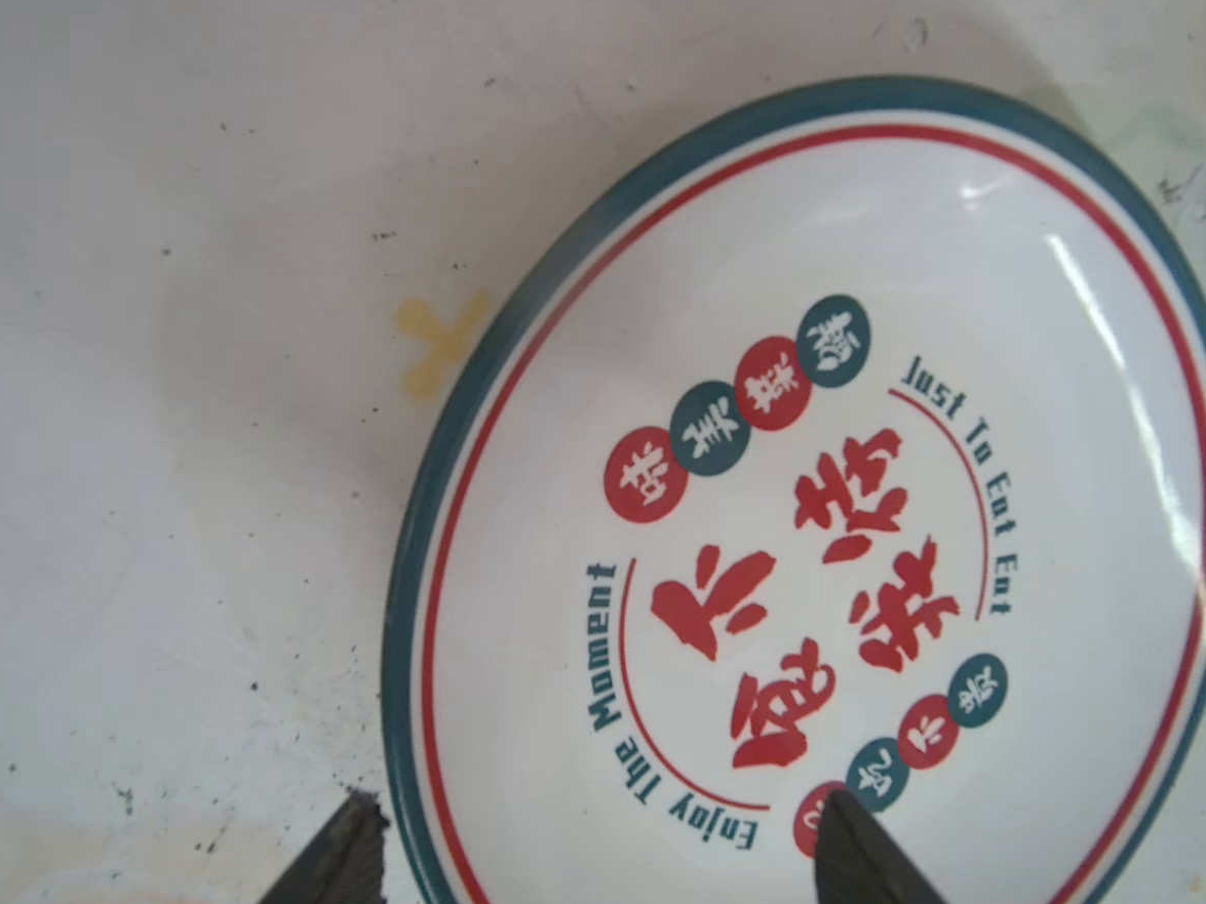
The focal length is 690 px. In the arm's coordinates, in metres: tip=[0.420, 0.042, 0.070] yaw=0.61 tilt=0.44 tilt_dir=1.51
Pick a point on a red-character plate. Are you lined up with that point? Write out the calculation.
Red-character plate: at (829, 468)
Going straight down, the gripper lands at: (532, 691)
Error right in the picture ≈ 0.068 m
Error up in the picture ≈ 0.038 m
Picture right, in the arm's axes = (cos(yaw), sin(yaw)) = (cos(0.61), sin(0.61)) = (0.820, 0.573)
Picture up, in the arm's axes = (-sin(yaw), cos(yaw)) = (-0.573, 0.820)
Move = error right × picture right + error up × picture up = 0.068 × (0.820, 0.573) + 0.038 × (-0.573, 0.820) = (0.034, 0.070) m
New position = tip + move = (0.420, 0.042) + (0.034, 0.070) = (0.454, 0.112) m
Length of the move = √(0.034² + 0.070²) = 0.078 m
Lined up (within 0.02 m)? 0.078 ≥ 0.02, so no
